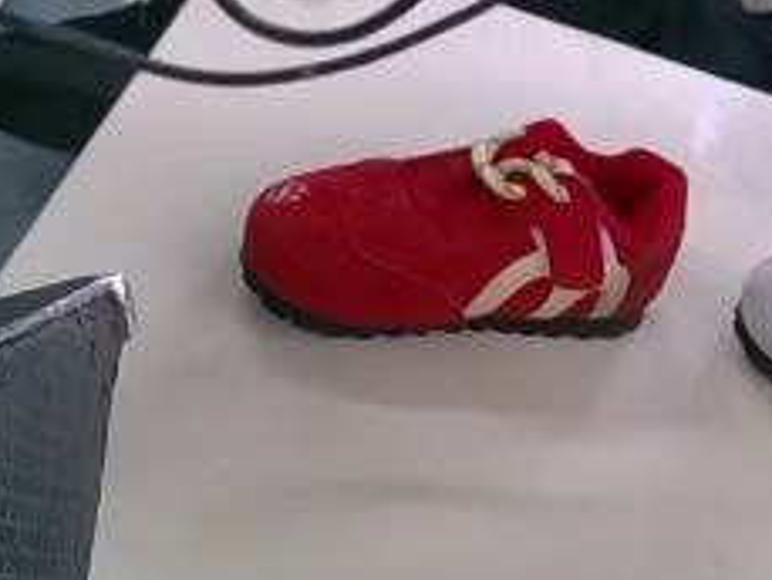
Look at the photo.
the red shoe at 514,234 width, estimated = 67 millimetres
the red shoe at 514,234 max extent = 162 millimetres
